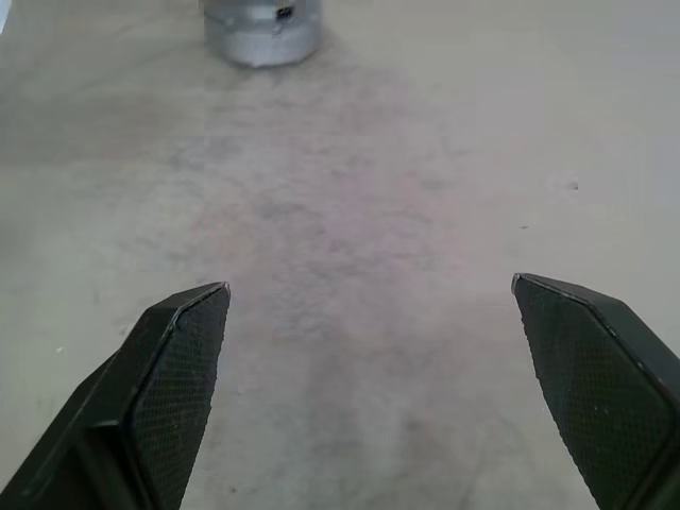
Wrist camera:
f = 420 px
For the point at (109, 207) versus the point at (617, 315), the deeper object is the point at (109, 207).
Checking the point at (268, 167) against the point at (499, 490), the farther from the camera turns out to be the point at (268, 167).
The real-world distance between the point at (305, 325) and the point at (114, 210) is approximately 0.12 m.
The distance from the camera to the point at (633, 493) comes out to 0.06 m.
